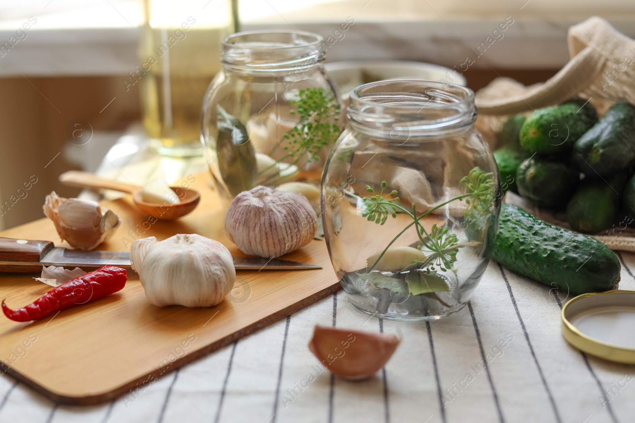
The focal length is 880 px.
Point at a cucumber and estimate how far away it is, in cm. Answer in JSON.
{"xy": [554, 253], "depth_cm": 48.1}
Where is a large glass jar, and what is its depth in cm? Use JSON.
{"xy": [411, 200], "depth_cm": 46.1}
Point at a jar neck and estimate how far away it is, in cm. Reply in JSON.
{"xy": [411, 109], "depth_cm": 43.2}
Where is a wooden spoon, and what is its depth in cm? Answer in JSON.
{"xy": [136, 192], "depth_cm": 60.0}
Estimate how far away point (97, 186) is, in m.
0.626
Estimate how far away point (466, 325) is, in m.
0.457
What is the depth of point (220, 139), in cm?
56.8
